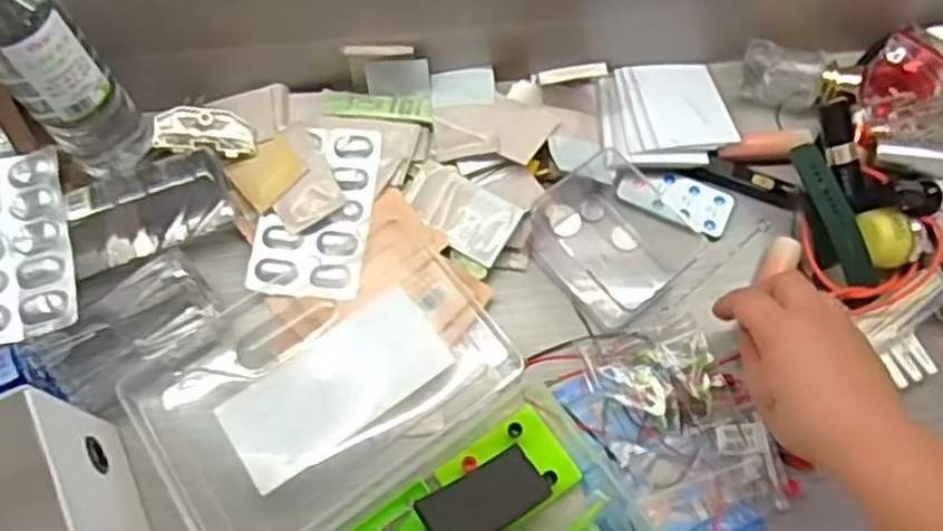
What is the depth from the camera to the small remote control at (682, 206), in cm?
59.6
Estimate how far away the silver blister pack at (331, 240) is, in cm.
58.0
